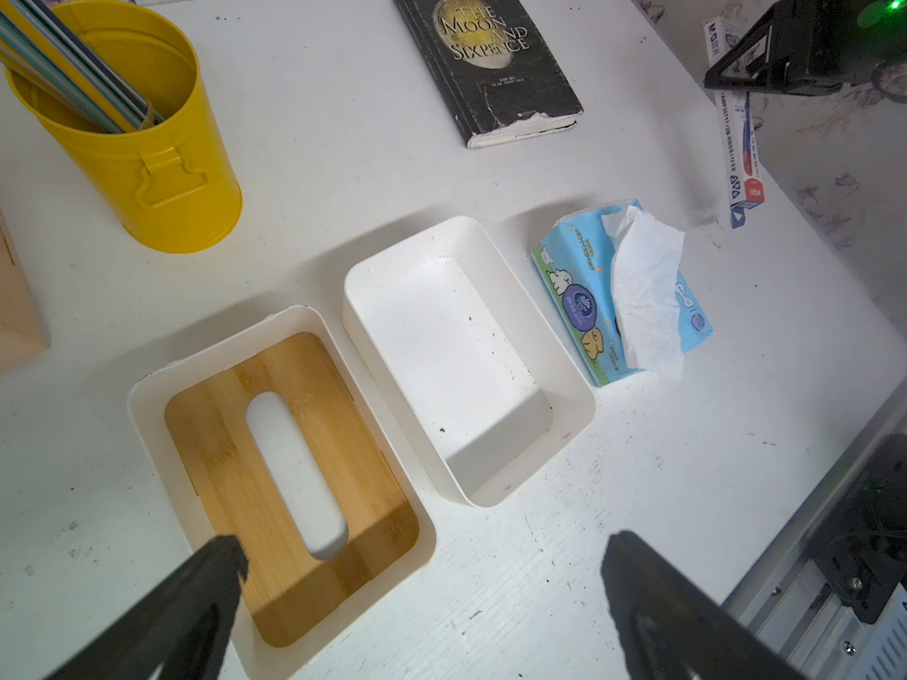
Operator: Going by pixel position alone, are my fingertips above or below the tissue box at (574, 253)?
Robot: Below.
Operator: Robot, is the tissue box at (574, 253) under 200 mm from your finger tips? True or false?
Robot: False.
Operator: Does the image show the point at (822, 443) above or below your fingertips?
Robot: Above.
